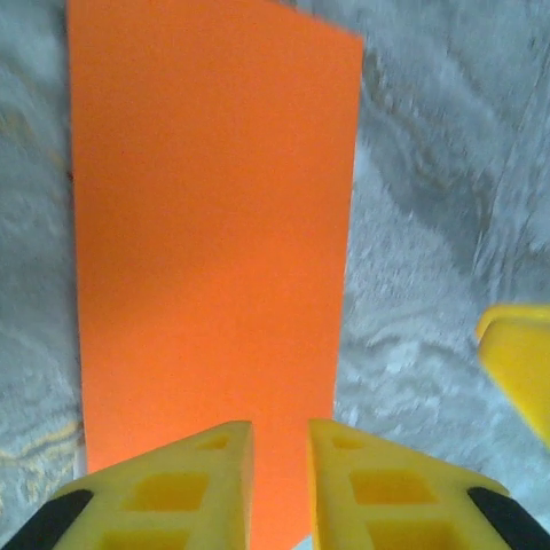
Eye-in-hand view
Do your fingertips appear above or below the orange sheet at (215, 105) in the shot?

below

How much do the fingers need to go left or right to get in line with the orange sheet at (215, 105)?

1.8 cm to the left

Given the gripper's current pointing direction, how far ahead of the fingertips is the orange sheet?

6.9 cm

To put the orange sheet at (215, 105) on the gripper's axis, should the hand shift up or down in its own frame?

up

